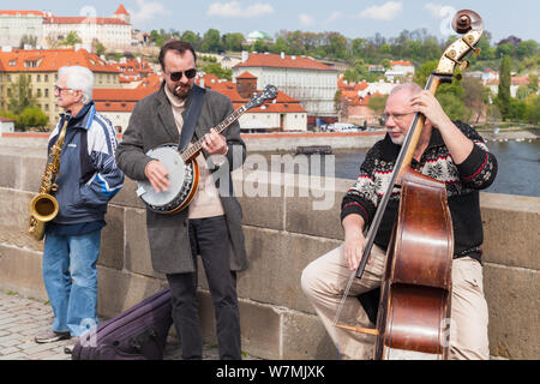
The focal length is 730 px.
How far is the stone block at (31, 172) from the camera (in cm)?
558.6
